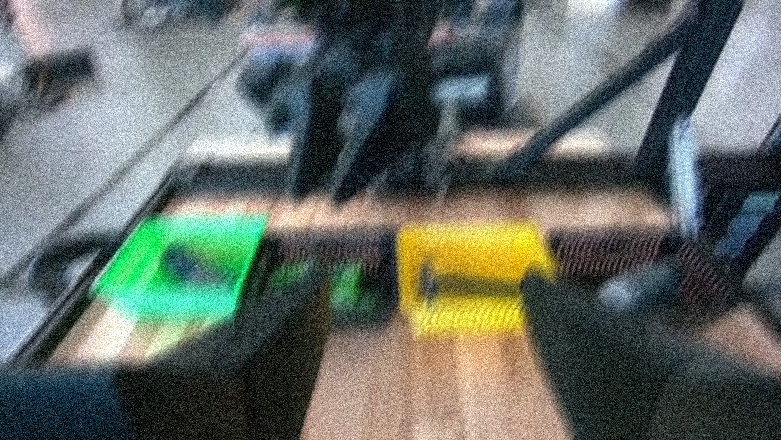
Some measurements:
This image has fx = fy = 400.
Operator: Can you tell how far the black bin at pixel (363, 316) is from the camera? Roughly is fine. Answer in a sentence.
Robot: I'd estimate 39 centimeters.
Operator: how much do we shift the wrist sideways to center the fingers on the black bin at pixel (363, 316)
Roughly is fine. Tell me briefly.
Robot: About 4 centimeters to the left.
